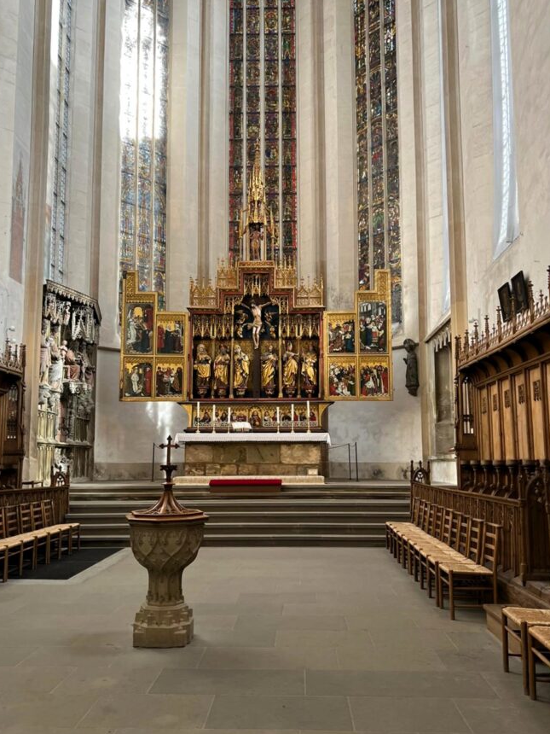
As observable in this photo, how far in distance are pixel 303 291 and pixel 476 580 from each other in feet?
39.3

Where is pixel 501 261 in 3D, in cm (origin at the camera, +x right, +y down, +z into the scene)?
(450, -209, 1345)

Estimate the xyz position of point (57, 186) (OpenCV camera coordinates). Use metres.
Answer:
(-6.80, -5.64, 20.93)

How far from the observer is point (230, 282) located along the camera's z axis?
1808cm

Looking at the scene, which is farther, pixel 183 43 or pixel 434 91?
pixel 183 43

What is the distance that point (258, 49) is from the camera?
26.6 meters

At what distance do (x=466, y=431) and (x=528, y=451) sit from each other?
11.0 ft

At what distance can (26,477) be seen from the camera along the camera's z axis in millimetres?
15186

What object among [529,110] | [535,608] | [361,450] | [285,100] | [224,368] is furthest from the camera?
[285,100]

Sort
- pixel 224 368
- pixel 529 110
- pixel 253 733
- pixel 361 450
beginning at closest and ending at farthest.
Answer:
1. pixel 253 733
2. pixel 529 110
3. pixel 224 368
4. pixel 361 450

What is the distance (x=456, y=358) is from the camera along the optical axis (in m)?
13.9

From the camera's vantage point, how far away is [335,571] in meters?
8.90

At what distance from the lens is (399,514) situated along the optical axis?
12.7 meters

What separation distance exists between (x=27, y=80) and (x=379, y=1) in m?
13.7

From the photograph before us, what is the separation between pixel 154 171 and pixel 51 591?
19.6 meters

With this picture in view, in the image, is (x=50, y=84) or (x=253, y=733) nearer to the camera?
(x=253, y=733)

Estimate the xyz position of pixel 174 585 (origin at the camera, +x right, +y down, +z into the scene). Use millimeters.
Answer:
(-833, 1809, 5521)

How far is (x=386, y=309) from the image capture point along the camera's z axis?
56.6 ft

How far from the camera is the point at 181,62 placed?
25006mm

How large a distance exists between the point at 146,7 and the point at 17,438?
61.1 ft

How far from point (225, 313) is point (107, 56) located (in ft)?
38.2

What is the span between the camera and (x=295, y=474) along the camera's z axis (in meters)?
15.8

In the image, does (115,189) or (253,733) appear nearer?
(253,733)
